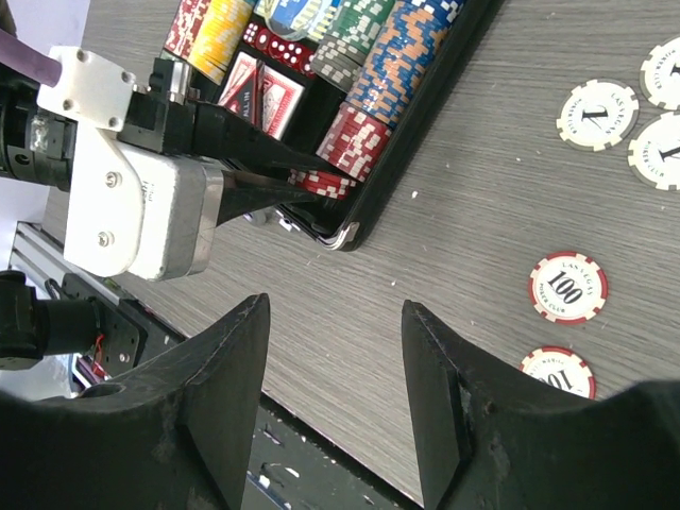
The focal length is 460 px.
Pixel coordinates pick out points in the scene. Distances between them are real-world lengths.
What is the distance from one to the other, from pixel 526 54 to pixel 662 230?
5.03 inches

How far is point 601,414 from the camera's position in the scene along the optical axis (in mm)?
39

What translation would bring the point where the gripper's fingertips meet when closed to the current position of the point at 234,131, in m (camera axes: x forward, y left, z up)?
(0.064, 0.046, 0.075)

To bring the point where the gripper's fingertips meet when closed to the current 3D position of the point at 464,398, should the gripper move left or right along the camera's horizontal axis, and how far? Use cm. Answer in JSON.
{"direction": "right", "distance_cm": 2.2}

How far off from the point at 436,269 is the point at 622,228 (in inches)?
4.24

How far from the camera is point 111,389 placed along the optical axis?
7.3cm

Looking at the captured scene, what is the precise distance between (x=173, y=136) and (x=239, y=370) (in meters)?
0.08

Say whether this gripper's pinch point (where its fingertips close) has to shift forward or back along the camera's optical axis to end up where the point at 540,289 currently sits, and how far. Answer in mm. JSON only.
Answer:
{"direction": "forward", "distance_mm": 109}

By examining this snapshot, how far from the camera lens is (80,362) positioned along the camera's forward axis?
57.1 cm

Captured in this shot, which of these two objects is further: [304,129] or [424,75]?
[304,129]

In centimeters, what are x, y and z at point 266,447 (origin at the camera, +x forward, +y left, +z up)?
(37.7, 6.1, -15.9)

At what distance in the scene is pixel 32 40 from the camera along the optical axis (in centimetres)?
64.6

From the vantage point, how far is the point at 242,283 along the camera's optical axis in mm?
409

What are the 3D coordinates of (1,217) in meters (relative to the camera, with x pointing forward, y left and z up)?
(0.701, 0.520, 0.058)

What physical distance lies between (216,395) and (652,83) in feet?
0.86

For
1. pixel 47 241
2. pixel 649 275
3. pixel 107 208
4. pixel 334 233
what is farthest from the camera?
pixel 47 241

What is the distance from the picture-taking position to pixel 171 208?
0.14 m

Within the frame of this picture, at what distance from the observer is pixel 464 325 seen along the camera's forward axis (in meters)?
0.29

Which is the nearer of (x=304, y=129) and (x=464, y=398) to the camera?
(x=464, y=398)

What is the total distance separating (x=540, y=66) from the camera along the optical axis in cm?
27.0

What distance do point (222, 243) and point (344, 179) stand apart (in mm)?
178

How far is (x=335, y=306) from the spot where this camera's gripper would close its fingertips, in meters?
0.20

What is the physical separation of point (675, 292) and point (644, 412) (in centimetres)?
23.7

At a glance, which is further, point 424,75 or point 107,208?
point 424,75

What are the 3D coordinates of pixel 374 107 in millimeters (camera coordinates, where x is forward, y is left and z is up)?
(284, -21, 91)

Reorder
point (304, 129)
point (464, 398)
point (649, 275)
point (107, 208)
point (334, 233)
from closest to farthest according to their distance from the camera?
point (464, 398) < point (107, 208) < point (649, 275) < point (334, 233) < point (304, 129)

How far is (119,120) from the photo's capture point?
5.41 inches
